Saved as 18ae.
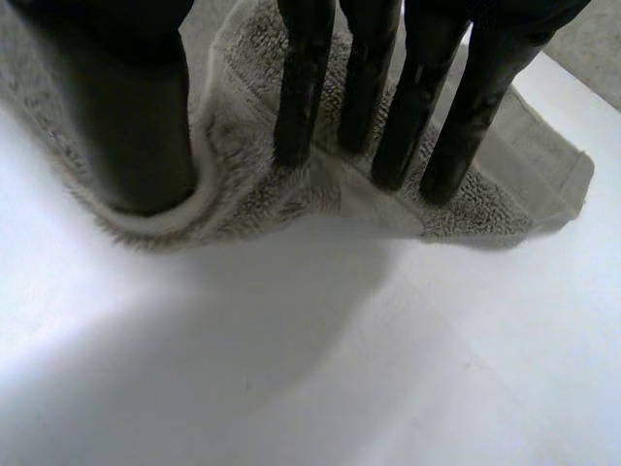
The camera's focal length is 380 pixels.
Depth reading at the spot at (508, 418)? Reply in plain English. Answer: The camera sees the spot at (508, 418) at a depth of 17.8 cm.
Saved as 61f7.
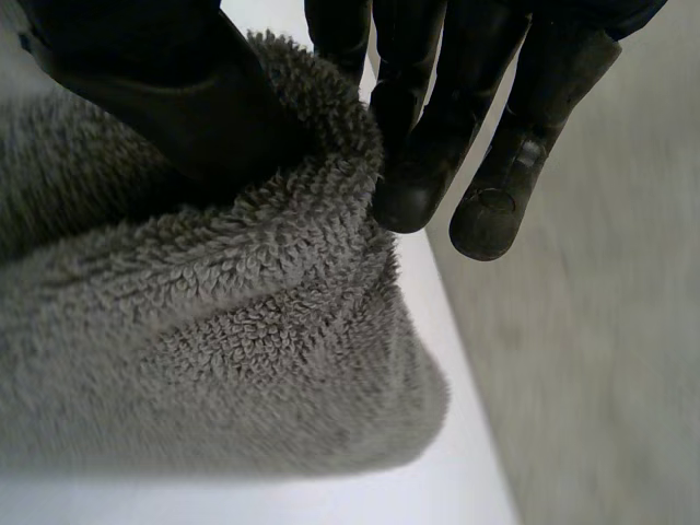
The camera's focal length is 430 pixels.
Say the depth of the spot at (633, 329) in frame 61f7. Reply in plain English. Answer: As far as I can tell, the spot at (633, 329) in frame 61f7 is 52.5 cm from the camera.
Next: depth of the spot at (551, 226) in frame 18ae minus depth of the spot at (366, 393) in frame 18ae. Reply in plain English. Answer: Along the optical axis, the spot at (551, 226) in frame 18ae is offset behind the spot at (366, 393) in frame 18ae by 11.9 cm.
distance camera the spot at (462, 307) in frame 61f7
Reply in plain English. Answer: The spot at (462, 307) in frame 61f7 lies at roughly 63.3 cm from the camera.
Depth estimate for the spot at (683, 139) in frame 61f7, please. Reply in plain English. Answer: The spot at (683, 139) in frame 61f7 sits 51.1 cm from the camera.
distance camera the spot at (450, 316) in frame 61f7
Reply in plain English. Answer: The spot at (450, 316) in frame 61f7 has a depth from the camera of 62.8 cm.
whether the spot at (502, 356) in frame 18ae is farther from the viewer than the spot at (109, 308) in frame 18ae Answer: Yes.
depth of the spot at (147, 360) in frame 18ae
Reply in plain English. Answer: As far as I can tell, the spot at (147, 360) in frame 18ae is 13.7 cm from the camera.
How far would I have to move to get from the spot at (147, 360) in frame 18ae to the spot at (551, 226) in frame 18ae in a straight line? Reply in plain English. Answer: A string stretched from the spot at (147, 360) in frame 18ae to the spot at (551, 226) in frame 18ae would measure 27.8 cm.
